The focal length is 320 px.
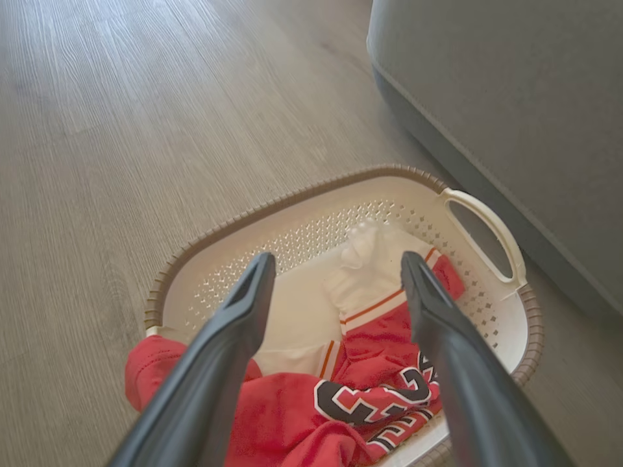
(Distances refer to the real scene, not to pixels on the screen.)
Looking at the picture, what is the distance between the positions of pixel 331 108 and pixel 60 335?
51.8 cm

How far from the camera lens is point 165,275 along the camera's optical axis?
0.266 m

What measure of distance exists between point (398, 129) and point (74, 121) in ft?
1.823

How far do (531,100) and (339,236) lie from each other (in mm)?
241

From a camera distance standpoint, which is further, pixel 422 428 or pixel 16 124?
pixel 16 124

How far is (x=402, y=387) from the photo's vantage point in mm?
268

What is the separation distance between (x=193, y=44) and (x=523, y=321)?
2.455ft

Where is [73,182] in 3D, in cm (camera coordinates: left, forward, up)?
(35.5, 50.4, 7.7)

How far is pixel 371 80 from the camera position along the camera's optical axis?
62.6cm

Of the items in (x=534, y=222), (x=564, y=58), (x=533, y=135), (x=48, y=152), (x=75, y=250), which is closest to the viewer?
(x=564, y=58)

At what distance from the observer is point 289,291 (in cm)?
35.9

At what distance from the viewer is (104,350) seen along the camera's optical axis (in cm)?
39.3

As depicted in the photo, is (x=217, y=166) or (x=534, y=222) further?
(x=217, y=166)

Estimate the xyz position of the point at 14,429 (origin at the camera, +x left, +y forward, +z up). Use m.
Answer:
(0.317, 0.358, -0.209)

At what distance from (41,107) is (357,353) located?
0.668 m

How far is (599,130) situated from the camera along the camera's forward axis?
241 millimetres

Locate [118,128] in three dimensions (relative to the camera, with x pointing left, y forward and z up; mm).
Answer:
(320, 554, 176)

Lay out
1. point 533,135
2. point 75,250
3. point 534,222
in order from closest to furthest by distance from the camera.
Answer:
point 533,135 → point 534,222 → point 75,250

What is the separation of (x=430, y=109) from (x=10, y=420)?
604 millimetres

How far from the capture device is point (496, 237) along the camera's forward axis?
0.283 metres

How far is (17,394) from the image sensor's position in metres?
0.373

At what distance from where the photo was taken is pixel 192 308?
0.297m
